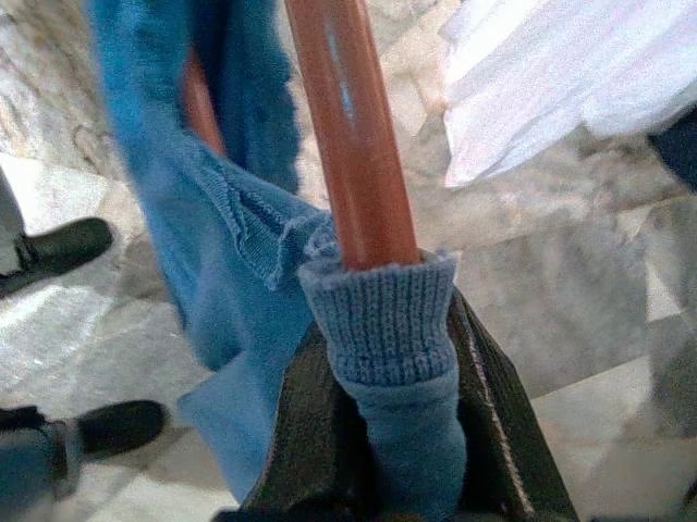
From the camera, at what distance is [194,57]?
0.14 m

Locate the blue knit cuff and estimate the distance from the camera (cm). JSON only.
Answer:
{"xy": [381, 315], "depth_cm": 5.8}

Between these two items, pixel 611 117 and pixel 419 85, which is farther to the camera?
pixel 419 85

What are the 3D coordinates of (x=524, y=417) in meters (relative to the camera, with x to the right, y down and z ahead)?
(0.025, 0.022, 0.061)

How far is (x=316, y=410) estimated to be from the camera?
6.1 centimetres

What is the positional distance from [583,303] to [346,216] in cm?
94.3

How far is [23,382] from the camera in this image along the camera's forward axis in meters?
0.60

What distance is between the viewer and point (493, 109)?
751mm

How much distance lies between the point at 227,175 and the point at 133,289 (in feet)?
2.06

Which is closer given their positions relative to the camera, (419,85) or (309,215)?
(309,215)

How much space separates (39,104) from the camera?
0.70 metres

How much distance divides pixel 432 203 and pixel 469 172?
0.09 m

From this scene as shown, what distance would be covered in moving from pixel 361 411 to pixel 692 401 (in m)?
1.11

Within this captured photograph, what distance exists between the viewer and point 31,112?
2.269ft

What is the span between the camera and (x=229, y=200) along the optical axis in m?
0.11

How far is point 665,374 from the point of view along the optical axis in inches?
34.73

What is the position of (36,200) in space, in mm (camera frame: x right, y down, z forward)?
(-467, -89, 660)

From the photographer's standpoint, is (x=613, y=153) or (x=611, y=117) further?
(x=613, y=153)
